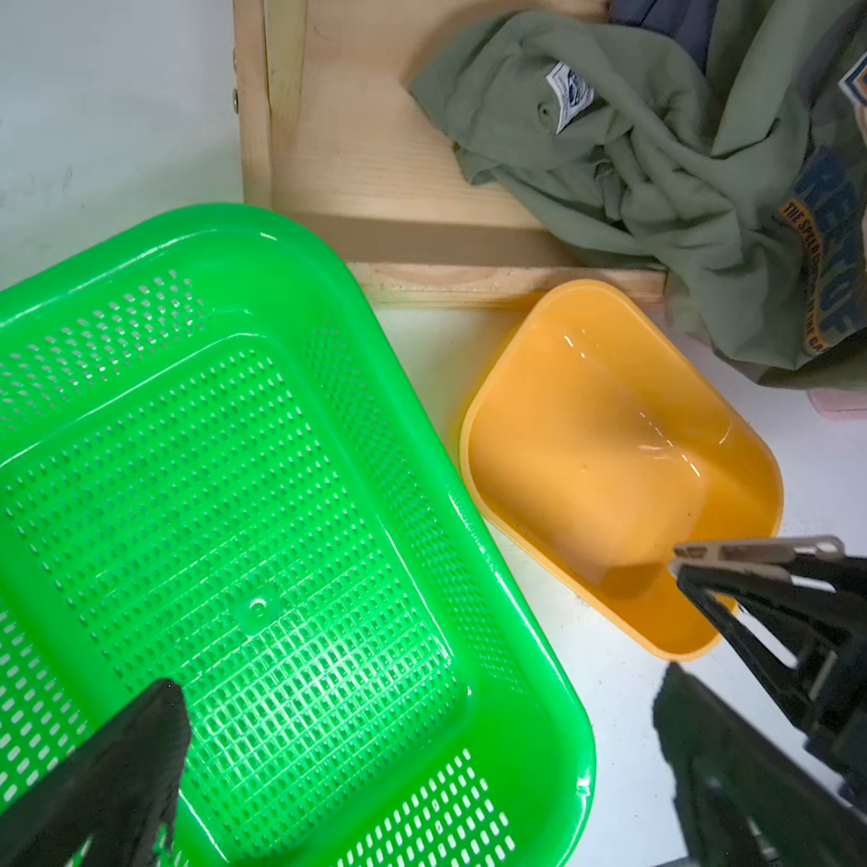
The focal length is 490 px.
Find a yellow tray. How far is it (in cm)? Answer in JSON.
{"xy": [614, 462], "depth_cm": 38.7}
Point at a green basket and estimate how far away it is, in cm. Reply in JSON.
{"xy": [132, 480], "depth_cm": 29.1}
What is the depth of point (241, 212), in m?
0.220
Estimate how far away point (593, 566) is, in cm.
38.3
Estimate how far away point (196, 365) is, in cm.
30.1
